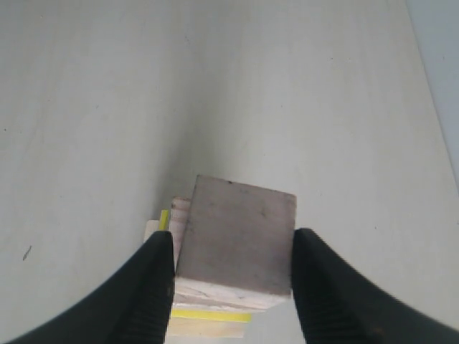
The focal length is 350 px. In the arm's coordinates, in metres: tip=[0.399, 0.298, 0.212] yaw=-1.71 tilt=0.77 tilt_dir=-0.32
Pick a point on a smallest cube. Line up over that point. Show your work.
Smallest cube: at (237, 229)
Going straight down, the gripper lands at: (233, 256)
Offset right in the image: about 0.001 m
Offset up in the image: about 0.008 m
Image right, in the arm's axes = (cos(yaw), sin(yaw)) = (cos(-1.71), sin(-1.71)) = (-0.139, -0.990)
Image up, in the arm's axes = (-sin(yaw), cos(yaw)) = (0.990, -0.139)
Move = offset right * image right + offset up * image up = 0.001 * (-0.139, -0.990) + 0.008 * (0.990, -0.139) = (0.008, -0.002) m
New position = tip + move = (0.399, 0.298) + (0.008, -0.002) = (0.407, 0.296) m
Distance to move = sqrt(0.008^2 + (-0.002)^2) = 0.008 m
Lined up to begin with (within 0.02 m)? 0.008 < 0.02, so yes
